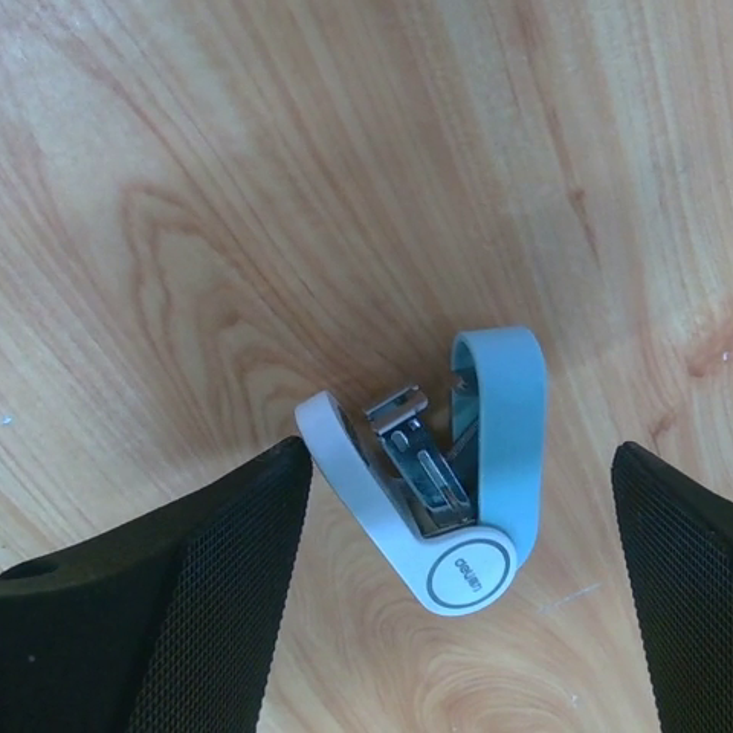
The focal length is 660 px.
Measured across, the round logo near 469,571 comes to 0.020m.
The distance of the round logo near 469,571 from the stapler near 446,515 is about 0.018m.
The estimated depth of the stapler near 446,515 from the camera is 0.145m.
